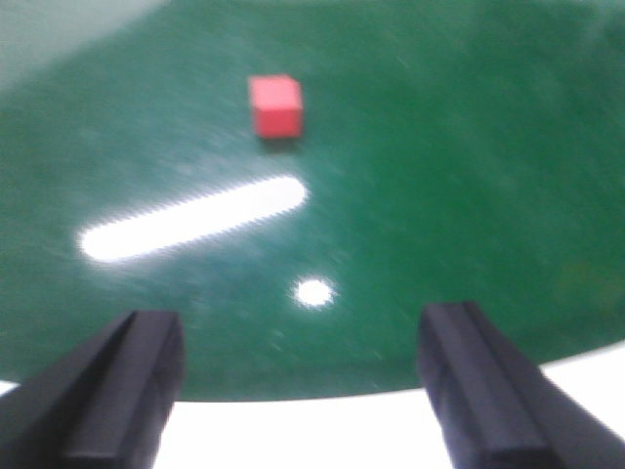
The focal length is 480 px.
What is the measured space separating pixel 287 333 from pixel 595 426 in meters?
0.256

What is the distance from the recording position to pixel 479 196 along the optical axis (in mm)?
384

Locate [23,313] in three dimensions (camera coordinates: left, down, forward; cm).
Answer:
(18.4, 6.6, 32.5)

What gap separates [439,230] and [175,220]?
0.657 feet

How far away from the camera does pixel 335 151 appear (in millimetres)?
407

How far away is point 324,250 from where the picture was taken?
0.354 metres

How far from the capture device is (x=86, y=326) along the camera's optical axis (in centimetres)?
32.1

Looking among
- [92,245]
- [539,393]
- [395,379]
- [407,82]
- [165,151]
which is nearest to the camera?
[539,393]

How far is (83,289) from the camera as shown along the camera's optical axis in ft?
1.099

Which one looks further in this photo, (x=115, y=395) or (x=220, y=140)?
(x=220, y=140)

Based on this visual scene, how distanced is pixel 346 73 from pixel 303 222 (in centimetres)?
17.3

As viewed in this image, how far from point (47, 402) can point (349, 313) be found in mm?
266

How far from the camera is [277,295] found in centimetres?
33.4

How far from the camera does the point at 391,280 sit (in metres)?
0.342

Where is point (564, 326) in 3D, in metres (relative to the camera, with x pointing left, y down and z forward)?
(-0.177, 0.075, 0.328)

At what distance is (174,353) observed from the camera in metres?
0.106

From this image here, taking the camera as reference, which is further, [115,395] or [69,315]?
[69,315]

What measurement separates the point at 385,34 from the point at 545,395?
46.9 centimetres

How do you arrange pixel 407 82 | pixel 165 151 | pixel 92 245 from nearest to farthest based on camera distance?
pixel 92 245
pixel 165 151
pixel 407 82

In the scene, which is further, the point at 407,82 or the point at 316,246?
the point at 407,82

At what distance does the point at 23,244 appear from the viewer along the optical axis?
35.5cm

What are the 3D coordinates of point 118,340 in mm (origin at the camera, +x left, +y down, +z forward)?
(37, 26, 99)

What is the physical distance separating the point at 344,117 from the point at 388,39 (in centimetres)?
12.0
